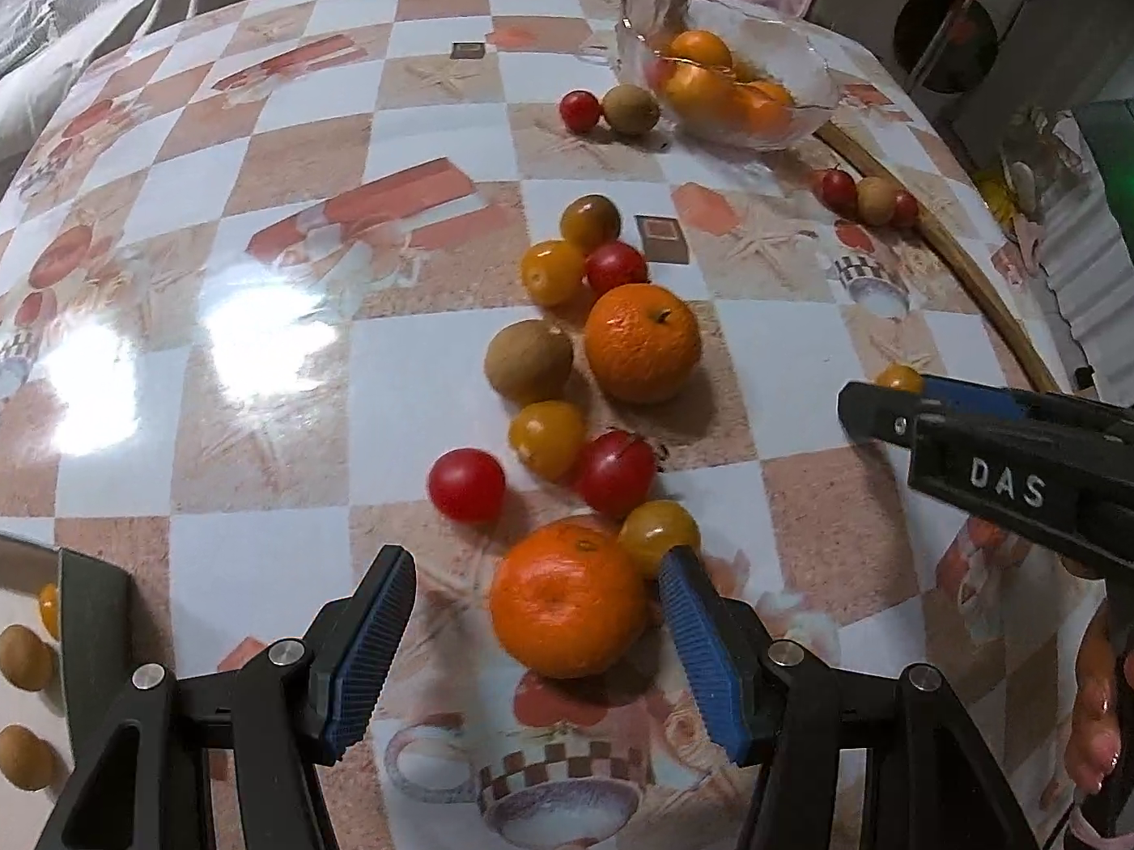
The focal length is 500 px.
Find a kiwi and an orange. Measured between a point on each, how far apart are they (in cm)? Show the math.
Kiwi: pixel (528, 361), depth ≈ 13.7 cm
Orange: pixel (569, 599), depth ≈ 10.8 cm
Gap in the image plane ≈ 5.8 cm
Depth gap = 13.7 - 10.8 = 2.9 cm
Distance = √(gap in the image plane² + depth gap²) = √(5.8² + 2.9²) = 6.5 cm
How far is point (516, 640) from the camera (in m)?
0.11
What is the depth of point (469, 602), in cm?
13.3
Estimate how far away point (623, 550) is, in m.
0.12
